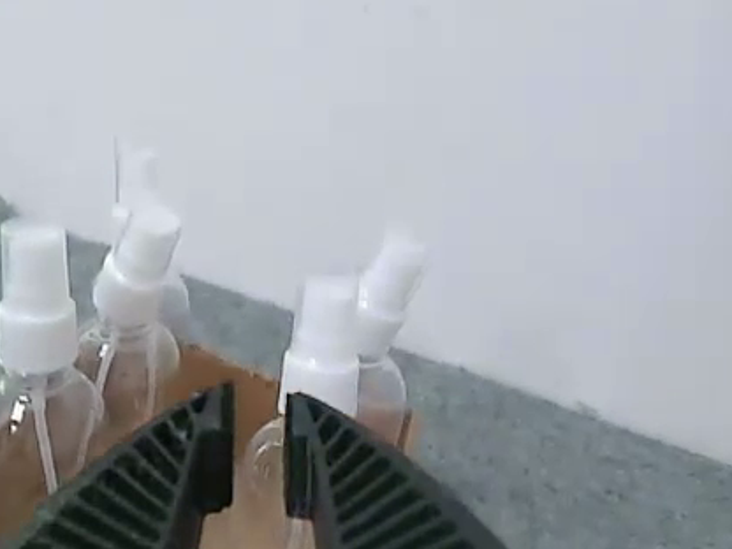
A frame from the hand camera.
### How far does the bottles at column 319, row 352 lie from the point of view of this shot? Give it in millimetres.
230

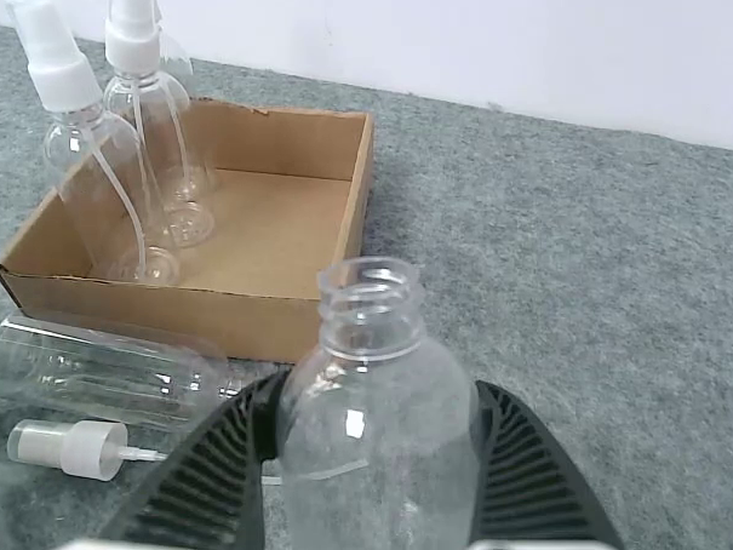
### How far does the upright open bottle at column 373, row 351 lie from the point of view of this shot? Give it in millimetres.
113

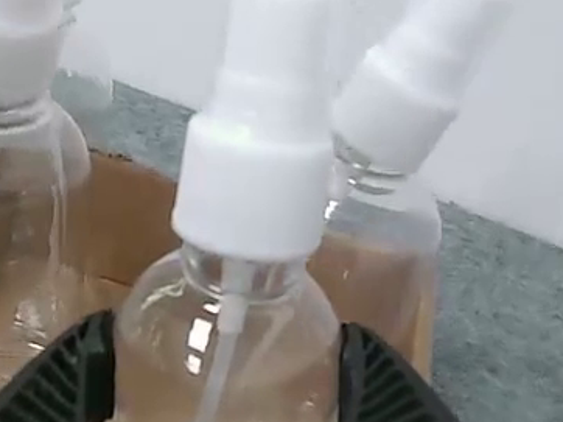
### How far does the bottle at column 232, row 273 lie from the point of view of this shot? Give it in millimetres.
110

